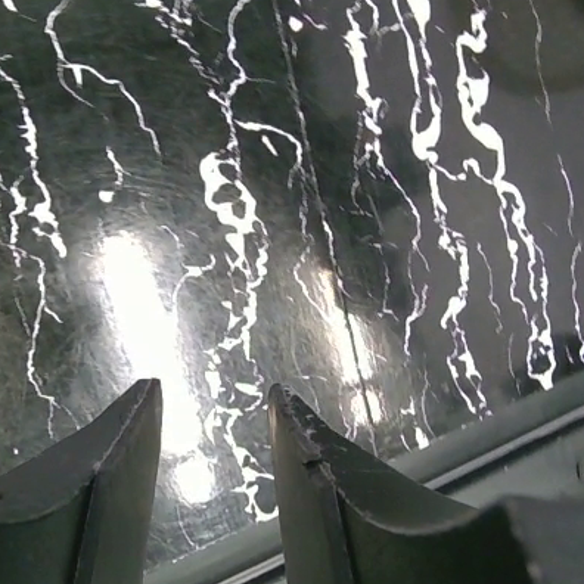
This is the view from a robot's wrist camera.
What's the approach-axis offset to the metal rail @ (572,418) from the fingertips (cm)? about 13.4 cm
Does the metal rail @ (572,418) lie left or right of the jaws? right
